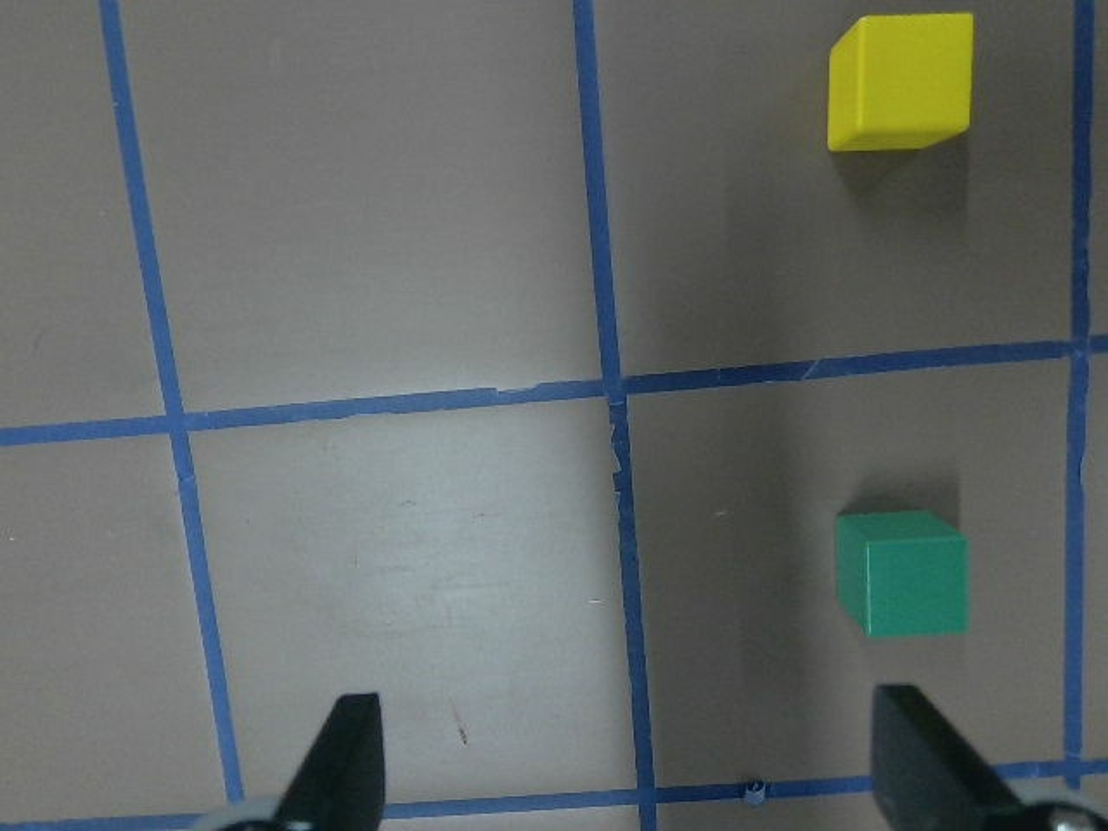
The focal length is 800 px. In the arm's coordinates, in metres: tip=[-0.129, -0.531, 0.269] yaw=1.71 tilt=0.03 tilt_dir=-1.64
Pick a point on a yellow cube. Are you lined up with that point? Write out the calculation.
Yellow cube: at (902, 68)
Going straight down, the gripper lands at: (600, 470)
Gap right in the picture ≈ 0.135 m
Gap up in the picture ≈ 0.187 m
Picture right, in the arm's axes = (cos(yaw), sin(yaw)) = (cos(1.71), sin(1.71)) = (-0.139, 0.990)
Picture up, in the arm's axes = (-sin(yaw), cos(yaw)) = (-0.990, -0.139)
Move = gap right × picture right + gap up × picture up = 0.135 × (-0.139, 0.990) + 0.187 × (-0.990, -0.139) = (-0.204, 0.108) m
Target = tip + move = (-0.129, -0.531) + (-0.204, 0.108) = (-0.333, -0.423) m
Length of the move = √((-0.204)² + 0.108²) = 0.231 m
Lined up (within 0.02 m)? 0.231 ≥ 0.02, so no
